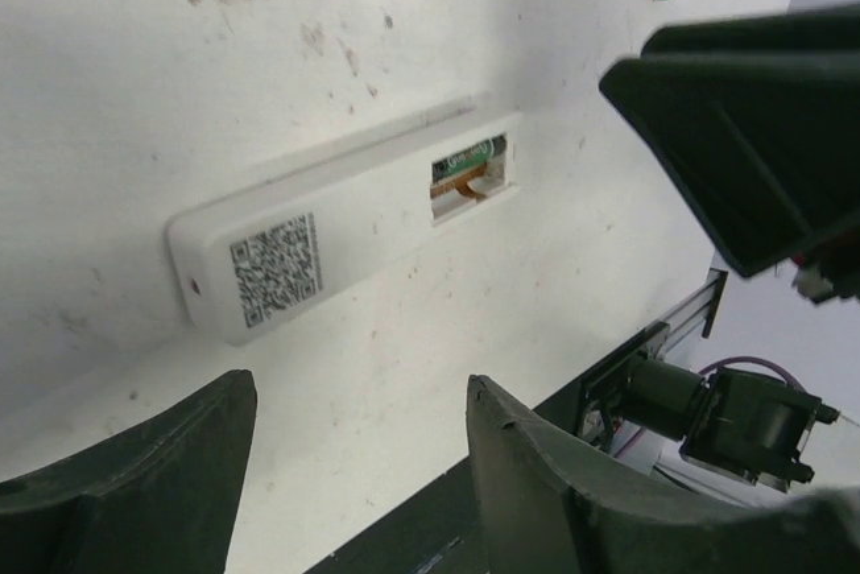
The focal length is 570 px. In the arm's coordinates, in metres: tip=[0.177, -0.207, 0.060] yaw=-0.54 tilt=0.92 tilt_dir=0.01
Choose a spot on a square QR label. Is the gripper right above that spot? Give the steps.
Square QR label: pixel (278, 268)
Spot straight below the gripper: (238, 320)
Gap right in the image ≈ 0.001 m
Gap up in the image ≈ 0.023 m
Image right, in the arm's axes = (cos(yaw), sin(yaw)) = (cos(-0.54), sin(-0.54)) = (0.858, -0.514)
Image up, in the arm's axes = (-sin(yaw), cos(yaw)) = (0.514, 0.858)
Move = gap right * image right + gap up * image up = 0.001 * (0.858, -0.514) + 0.023 * (0.514, 0.858) = (0.013, 0.019) m
Target = tip + move = (0.177, -0.207) + (0.013, 0.019) = (0.190, -0.188) m
Distance to move = sqrt(0.013^2 + 0.019^2) = 0.023 m
Lined up (within 0.02 m)? 0.023 >= 0.02, so no
